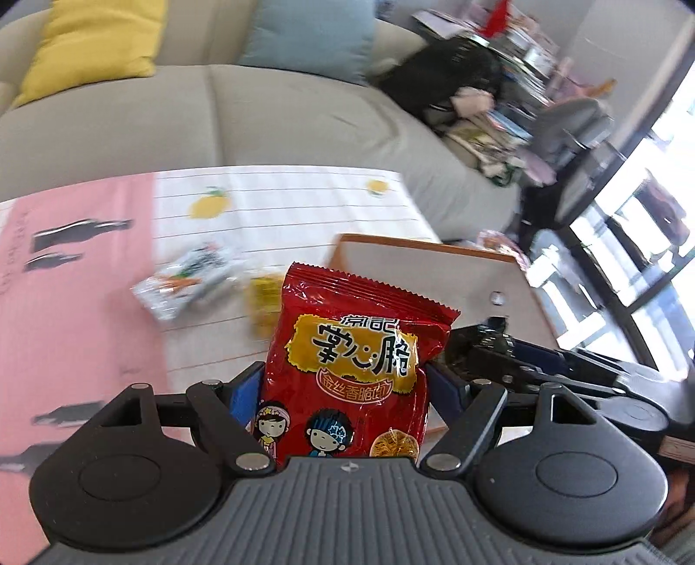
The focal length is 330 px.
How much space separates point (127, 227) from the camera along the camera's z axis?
37.6 cm

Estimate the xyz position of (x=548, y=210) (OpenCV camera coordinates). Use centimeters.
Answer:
(84.5, -33.7, 115.4)

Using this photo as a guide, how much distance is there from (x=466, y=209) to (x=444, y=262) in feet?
2.07

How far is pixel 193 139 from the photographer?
0.55 metres

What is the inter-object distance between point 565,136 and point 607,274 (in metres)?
1.12

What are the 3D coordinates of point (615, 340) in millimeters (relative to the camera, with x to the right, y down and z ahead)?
(1764, 332, 1580)

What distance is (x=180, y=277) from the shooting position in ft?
1.09

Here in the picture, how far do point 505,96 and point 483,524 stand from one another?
4.632 ft

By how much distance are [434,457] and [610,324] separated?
232.0 cm

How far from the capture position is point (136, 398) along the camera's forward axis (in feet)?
0.26

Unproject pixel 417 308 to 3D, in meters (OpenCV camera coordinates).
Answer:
(0.031, 0.009, 0.147)

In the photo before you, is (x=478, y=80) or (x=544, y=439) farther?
(x=478, y=80)

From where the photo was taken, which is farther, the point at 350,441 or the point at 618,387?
the point at 618,387

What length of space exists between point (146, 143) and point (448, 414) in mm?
656

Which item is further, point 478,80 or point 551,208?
point 551,208

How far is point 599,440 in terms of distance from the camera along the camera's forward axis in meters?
0.05

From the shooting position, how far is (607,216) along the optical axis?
4.873 ft

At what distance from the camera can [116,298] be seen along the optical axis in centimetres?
31.6

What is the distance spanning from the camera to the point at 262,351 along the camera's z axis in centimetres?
35.4

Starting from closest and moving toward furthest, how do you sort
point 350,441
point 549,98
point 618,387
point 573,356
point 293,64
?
point 350,441 → point 618,387 → point 573,356 → point 293,64 → point 549,98

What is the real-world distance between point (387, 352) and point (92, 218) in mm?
474

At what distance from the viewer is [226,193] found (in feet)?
1.57

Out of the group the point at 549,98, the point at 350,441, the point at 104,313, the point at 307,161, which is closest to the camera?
the point at 350,441
